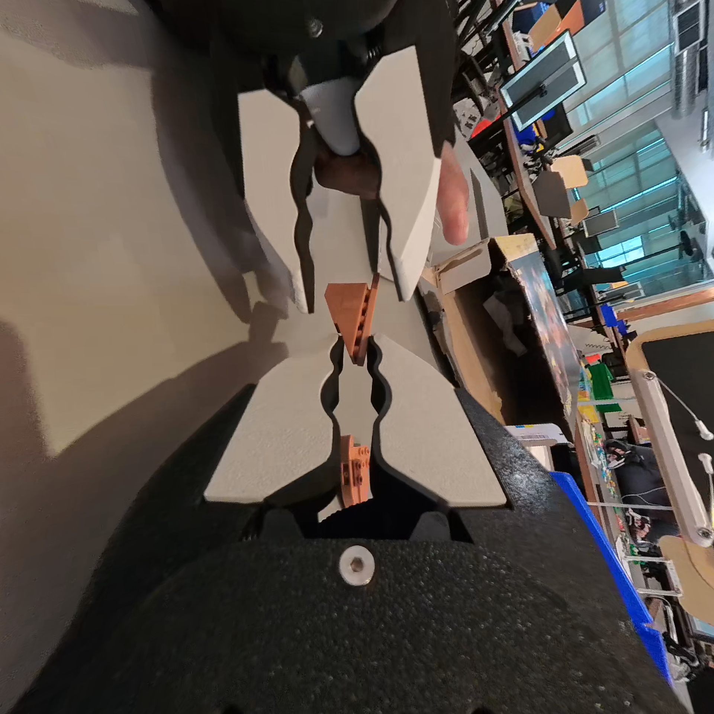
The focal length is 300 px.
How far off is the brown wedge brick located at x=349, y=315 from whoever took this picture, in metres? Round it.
About 0.13 metres
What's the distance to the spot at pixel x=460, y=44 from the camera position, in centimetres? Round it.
About 169 centimetres
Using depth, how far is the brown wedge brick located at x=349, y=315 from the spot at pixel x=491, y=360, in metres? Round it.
About 0.37 metres
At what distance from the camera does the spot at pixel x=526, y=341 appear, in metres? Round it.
About 0.50 metres
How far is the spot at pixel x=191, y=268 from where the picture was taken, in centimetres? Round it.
About 16 centimetres
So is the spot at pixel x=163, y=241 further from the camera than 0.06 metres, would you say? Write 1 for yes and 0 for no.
1
